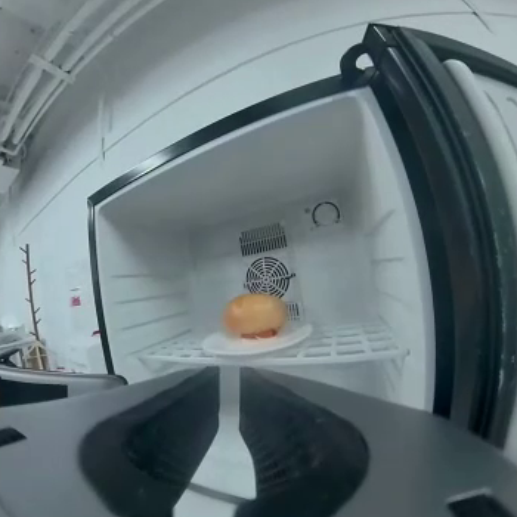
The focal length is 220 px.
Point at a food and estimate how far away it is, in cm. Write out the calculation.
Position in the image: (256, 316)
Opposite edges: (223, 316), (285, 316)
Span in pixels = 285 - 223 = 62 px
True span ~ 8.4 cm
Distance = focal length * true span / span in pixels = 220 * 8.4 / 62 = 29.8 cm
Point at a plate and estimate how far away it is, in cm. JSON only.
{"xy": [219, 343], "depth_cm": 29.3}
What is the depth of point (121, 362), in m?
0.293
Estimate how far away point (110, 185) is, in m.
0.287
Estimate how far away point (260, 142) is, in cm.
21.4
